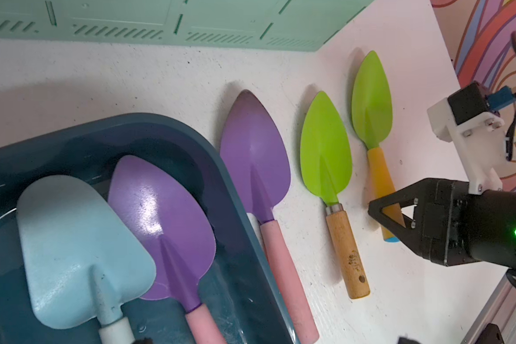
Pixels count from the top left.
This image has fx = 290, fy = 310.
The object referred to as the light blue shovel located at (89, 264) is roughly 4.2 in long.
Of the purple shovel located at (156, 207) and the pink handle located at (284, 271), nearest the camera position is the purple shovel.
